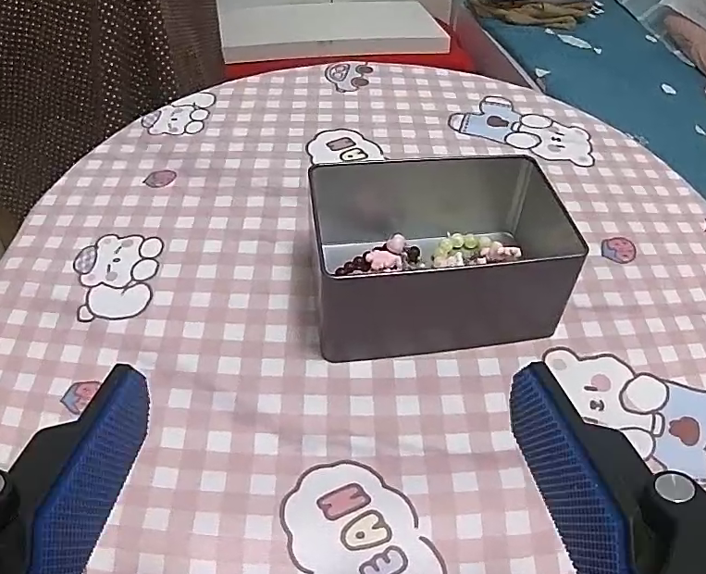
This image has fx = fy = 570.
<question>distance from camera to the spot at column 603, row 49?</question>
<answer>132.2 centimetres</answer>
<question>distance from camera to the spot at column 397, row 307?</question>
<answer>29.0 centimetres</answer>
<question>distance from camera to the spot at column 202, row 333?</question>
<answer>32.9 centimetres</answer>
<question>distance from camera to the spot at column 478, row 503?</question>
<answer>26.1 centimetres</answer>
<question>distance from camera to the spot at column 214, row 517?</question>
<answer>25.2 centimetres</answer>
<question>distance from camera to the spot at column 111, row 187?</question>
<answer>42.2 centimetres</answer>
